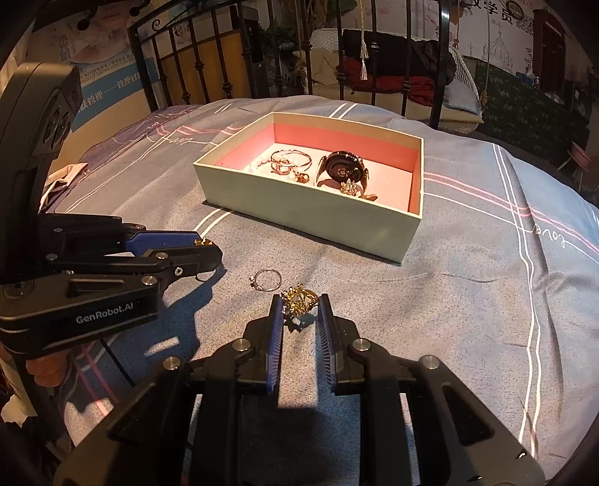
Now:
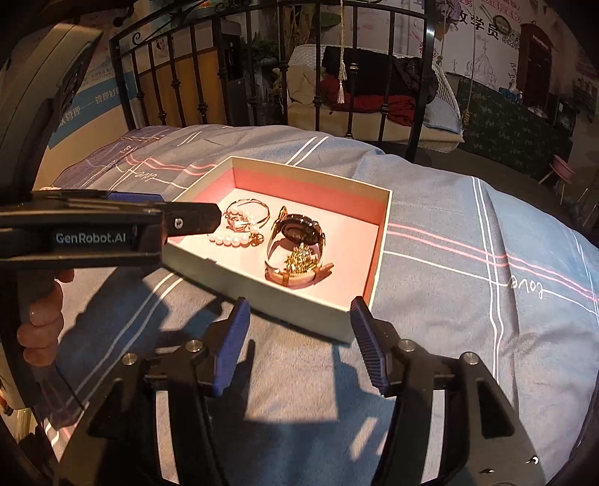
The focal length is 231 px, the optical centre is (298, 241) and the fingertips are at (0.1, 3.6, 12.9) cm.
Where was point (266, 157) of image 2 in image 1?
[304, 114]
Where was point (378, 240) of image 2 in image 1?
[415, 177]
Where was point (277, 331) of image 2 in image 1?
[330, 250]
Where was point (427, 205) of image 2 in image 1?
[454, 160]
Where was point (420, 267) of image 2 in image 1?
[453, 205]
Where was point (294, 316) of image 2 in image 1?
[346, 233]
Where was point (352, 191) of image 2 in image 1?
[387, 140]
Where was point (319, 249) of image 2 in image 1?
[362, 185]
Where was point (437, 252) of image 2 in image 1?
[467, 196]
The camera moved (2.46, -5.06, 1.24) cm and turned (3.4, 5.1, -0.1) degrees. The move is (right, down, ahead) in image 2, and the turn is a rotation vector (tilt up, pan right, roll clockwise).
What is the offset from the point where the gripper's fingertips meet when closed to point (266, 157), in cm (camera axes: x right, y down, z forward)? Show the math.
Match in image 1: (304, 114)
Lens distortion: too large to triangulate
Depth: about 33.6 cm
Right of the camera: about -4.9 cm
Down from the camera: about -13.0 cm
Offset = (right, down, depth) - fingertips = (-4.9, -13.0, 33.6) - (0.1, 3.6, 12.9) = (-5.0, -16.6, 20.7) cm
If I closed now, would that point be between the fingertips? no
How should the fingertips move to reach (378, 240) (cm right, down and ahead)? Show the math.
Match in image 1: (415, 177)
Lens distortion: too large to triangulate
Depth: about 20.4 cm
Right of the camera: about 7.4 cm
Down from the camera: about -0.1 cm
Offset = (right, down, depth) - fingertips = (7.4, -0.1, 20.4) - (0.1, 3.6, 12.9) = (7.3, -3.7, 7.5) cm
If I closed now, would that point be between the fingertips? no
